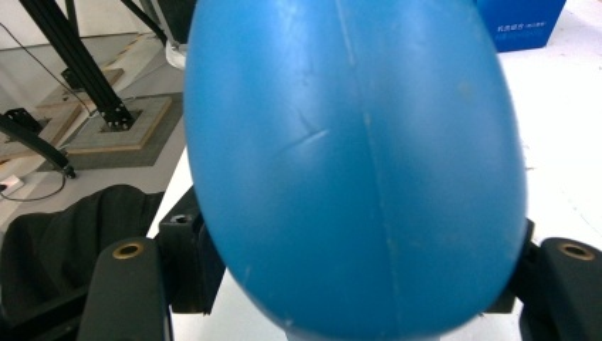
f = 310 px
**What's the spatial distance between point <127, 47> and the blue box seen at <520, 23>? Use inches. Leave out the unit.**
107.5

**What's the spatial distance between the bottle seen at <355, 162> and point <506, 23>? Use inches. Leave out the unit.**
14.7

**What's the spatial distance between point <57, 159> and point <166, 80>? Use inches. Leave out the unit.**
31.6

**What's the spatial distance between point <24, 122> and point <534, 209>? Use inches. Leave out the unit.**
83.3

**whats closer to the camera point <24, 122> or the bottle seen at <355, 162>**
bottle seen at <355, 162>

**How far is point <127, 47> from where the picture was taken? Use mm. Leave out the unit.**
2394

